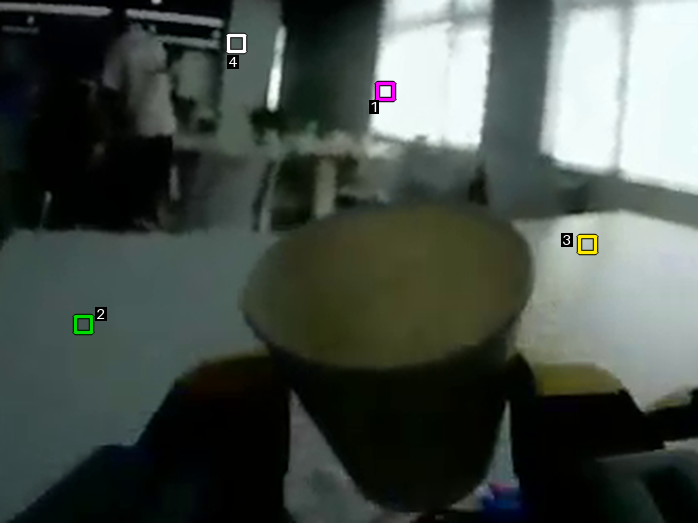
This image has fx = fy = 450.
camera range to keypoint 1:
14.2 feet
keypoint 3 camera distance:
4.1 feet
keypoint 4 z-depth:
16.7 feet
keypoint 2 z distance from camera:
1.8 feet
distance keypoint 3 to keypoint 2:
4.3 feet
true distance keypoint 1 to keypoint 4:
7.3 feet
